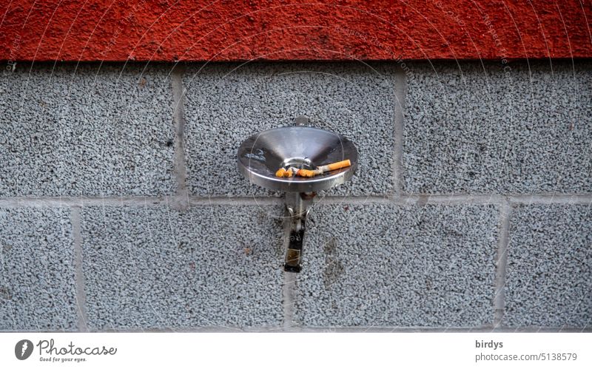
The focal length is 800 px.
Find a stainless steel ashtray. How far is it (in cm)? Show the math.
Location: (297, 157)
Endpoints: (292, 271), (298, 118)
Size in pixels = sqrt((298 - 292)^2 + (271 - 118)^2) = 153 px
Physical size ≈ 18.0 cm
Depth = focal length * physical size / size in pixels = 800 * 18.0 / 153 = 94.1 cm
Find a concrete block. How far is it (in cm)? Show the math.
Location: (279, 106)
Endpoints: (187, 123), (393, 113)
Size in pixels = sqrt((393 - 187)^2 + (123 - 113)^2) = 206 px
Physical size ≈ 25.7 cm
Depth = focal length * physical size / size in pixels = 800 * 25.7 / 206 = 99.8 cm
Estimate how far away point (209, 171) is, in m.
1.024
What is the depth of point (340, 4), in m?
0.959
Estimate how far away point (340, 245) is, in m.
1.055
